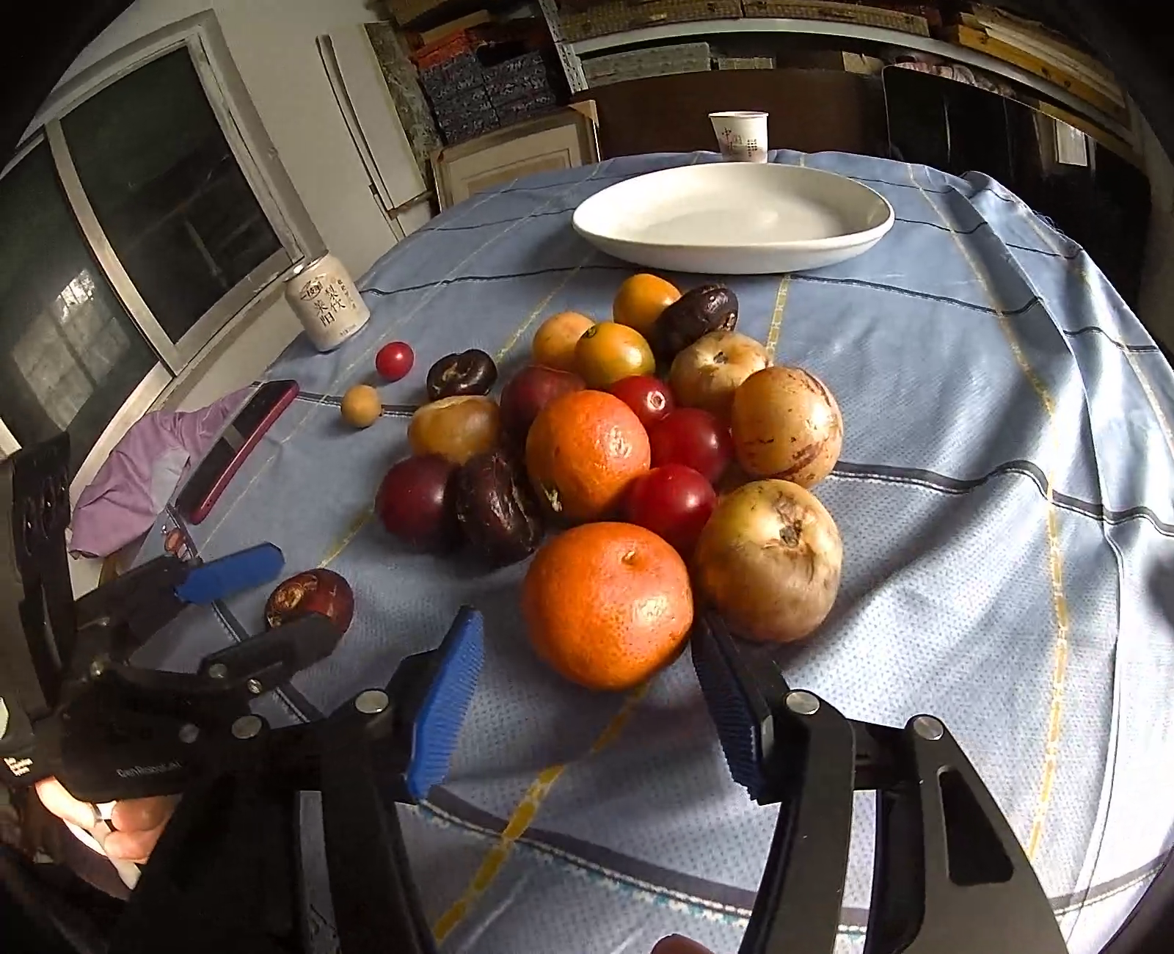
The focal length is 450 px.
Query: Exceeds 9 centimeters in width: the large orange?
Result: nope
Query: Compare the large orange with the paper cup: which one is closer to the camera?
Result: the large orange
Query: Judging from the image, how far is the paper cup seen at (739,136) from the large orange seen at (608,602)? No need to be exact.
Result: about 55 centimeters
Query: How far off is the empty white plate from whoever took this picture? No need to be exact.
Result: about 32 centimeters
